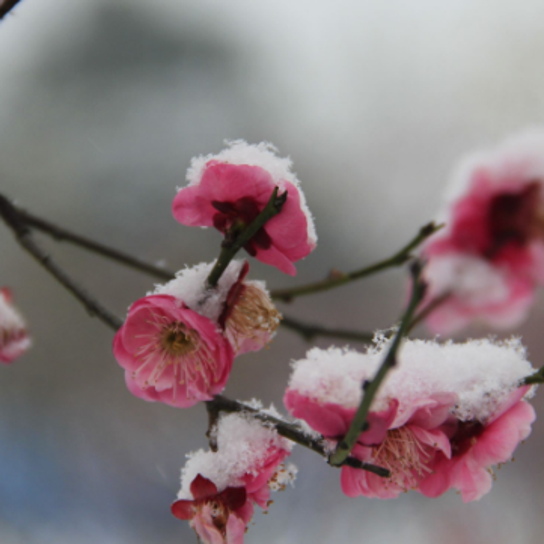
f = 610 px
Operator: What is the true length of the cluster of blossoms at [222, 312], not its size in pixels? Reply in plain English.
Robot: Along its longest axis, the cluster of blossoms at [222, 312] measures 5.0 cm.
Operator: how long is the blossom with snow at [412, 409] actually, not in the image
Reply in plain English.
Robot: Judging from the image, the blossom with snow at [412, 409] is about 4.2 cm long.
